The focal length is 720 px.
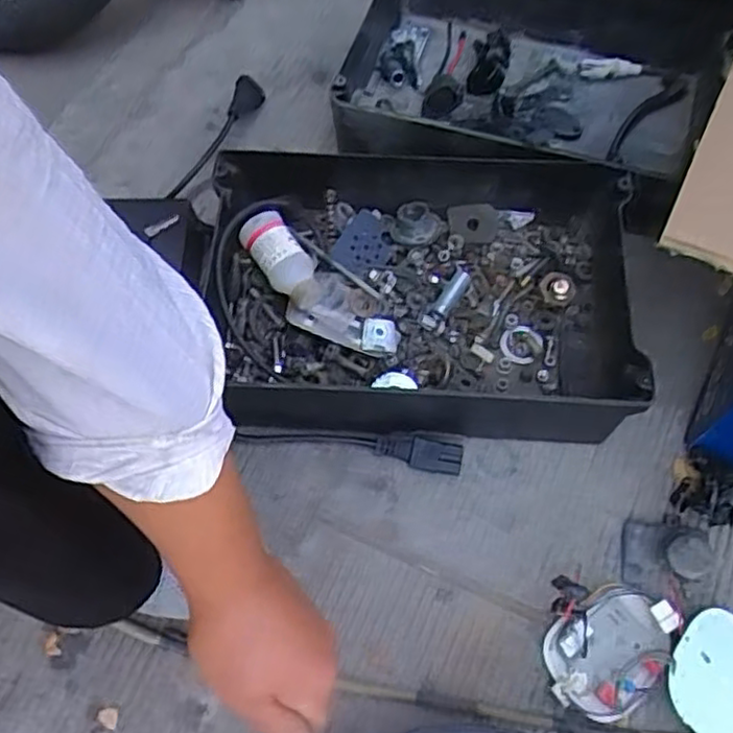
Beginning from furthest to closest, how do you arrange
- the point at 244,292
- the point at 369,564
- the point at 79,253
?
the point at 244,292 > the point at 369,564 > the point at 79,253

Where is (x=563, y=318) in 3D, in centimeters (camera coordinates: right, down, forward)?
(16.5, -4.0, 60.6)

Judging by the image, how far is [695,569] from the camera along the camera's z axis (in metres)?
0.506

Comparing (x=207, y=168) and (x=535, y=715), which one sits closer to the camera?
(x=535, y=715)

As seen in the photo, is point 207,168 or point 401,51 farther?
point 401,51

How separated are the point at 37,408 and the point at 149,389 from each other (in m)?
0.047

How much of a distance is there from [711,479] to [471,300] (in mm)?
228

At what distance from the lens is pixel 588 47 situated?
0.774 metres

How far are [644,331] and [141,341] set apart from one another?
454 millimetres

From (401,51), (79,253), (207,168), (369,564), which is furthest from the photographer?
(401,51)

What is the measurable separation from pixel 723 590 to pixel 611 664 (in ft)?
0.326

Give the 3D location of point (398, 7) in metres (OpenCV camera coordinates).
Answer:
(0.033, -0.373, 0.753)

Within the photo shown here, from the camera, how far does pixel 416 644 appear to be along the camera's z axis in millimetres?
504

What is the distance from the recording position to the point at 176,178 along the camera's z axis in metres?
0.696

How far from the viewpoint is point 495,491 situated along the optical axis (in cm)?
55.6

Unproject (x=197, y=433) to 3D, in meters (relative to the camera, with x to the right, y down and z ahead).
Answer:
(-0.076, 0.030, 0.325)

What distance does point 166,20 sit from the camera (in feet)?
2.681

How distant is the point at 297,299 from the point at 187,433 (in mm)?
260

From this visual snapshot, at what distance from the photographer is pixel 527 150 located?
599mm

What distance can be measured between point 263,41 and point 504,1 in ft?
0.848

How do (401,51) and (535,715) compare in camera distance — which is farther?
(401,51)

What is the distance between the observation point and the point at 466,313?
23.74 inches

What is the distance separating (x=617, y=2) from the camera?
28.56 inches
